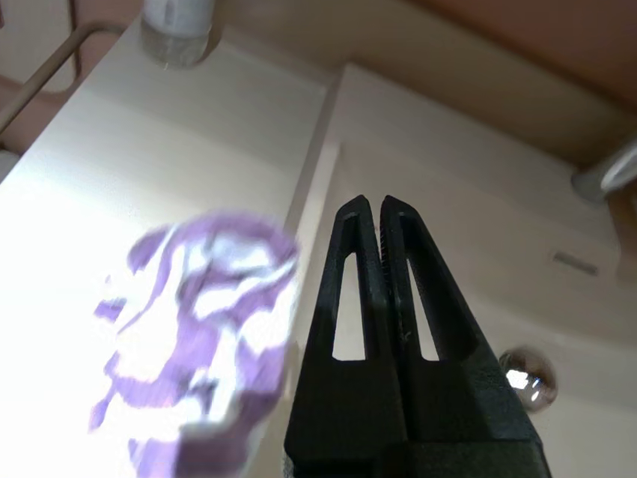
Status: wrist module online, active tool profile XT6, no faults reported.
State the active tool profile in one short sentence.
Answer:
The active tool profile is XT6.
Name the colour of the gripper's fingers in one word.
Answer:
Black
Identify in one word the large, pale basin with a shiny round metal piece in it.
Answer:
Sink
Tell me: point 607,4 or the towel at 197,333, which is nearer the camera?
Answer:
towel at 197,333
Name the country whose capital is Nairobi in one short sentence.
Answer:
Nairobi is the capital of Kenya.
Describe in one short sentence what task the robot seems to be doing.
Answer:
The gripper seems to be handling a cloth on a counter beside a sink.
